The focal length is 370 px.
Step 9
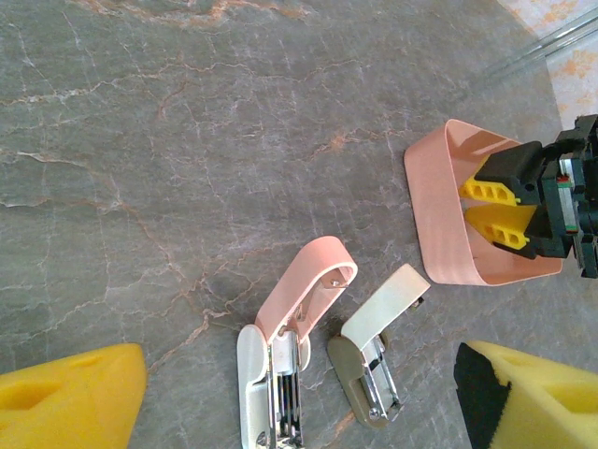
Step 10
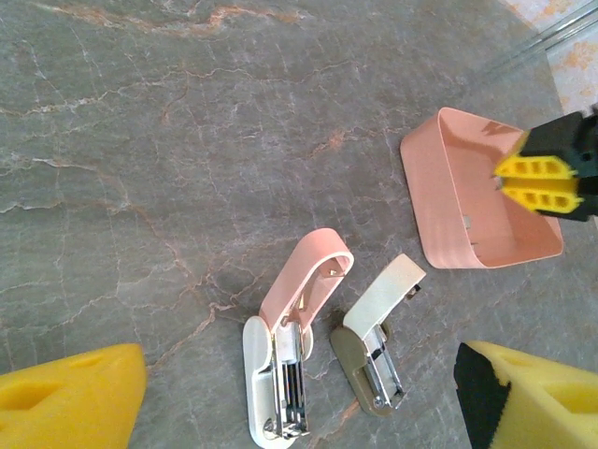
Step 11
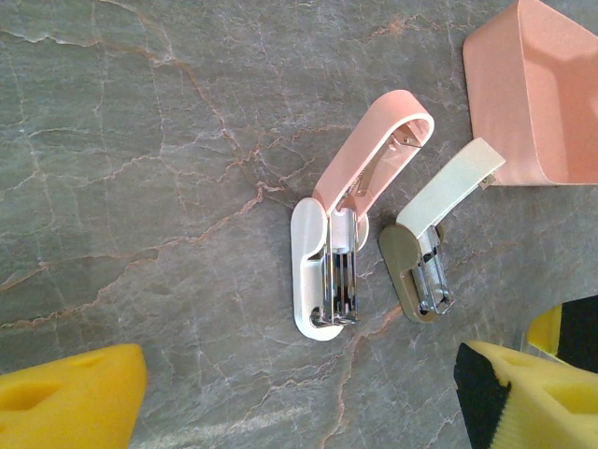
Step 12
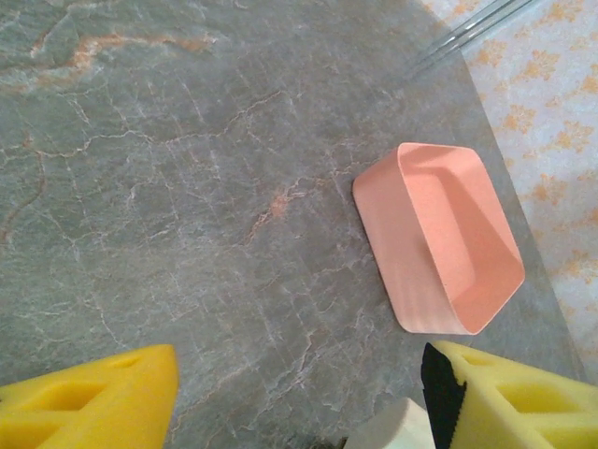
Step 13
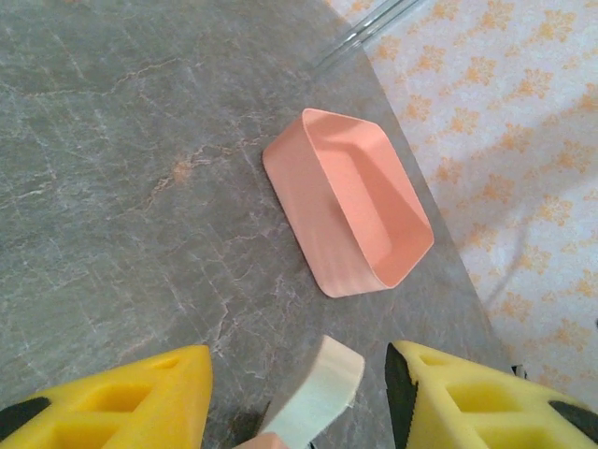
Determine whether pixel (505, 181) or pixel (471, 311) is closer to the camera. It's pixel (471, 311).
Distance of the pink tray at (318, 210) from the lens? Close to 24 centimetres.
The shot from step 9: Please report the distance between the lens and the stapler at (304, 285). I'd estimate 15 centimetres.
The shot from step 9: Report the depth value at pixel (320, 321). Roughly 22 centimetres from the viewpoint.
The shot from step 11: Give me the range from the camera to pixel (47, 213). Around 12 centimetres.
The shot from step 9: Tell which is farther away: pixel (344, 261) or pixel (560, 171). Pixel (560, 171) is more distant.
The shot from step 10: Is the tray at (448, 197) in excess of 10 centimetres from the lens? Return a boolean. true
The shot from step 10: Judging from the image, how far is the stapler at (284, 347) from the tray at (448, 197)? 17 centimetres
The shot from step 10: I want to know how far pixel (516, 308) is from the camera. 37 centimetres from the camera.
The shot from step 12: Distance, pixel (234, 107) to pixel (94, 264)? It's about 12 centimetres.
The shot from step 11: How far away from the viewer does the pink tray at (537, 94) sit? 34 centimetres from the camera.
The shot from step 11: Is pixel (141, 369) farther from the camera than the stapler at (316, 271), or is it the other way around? Farther: the stapler at (316, 271)
